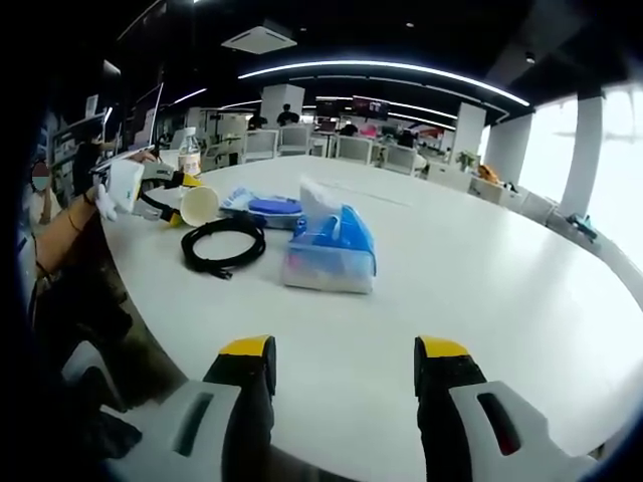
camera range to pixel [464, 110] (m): 3.987
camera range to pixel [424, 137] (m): 4.690
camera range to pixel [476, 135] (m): 4.127
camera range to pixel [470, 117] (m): 4.013
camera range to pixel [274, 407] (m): 0.116
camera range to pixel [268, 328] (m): 0.179
